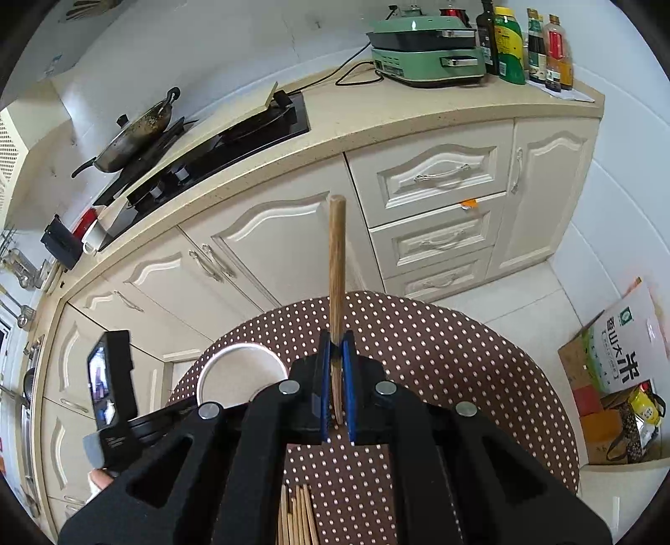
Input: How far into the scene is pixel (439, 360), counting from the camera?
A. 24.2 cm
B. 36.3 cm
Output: A
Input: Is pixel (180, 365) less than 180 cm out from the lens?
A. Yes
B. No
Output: A
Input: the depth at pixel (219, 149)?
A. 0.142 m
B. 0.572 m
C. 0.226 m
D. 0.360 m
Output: B
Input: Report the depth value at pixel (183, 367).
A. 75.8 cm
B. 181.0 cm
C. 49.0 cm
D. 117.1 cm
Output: D
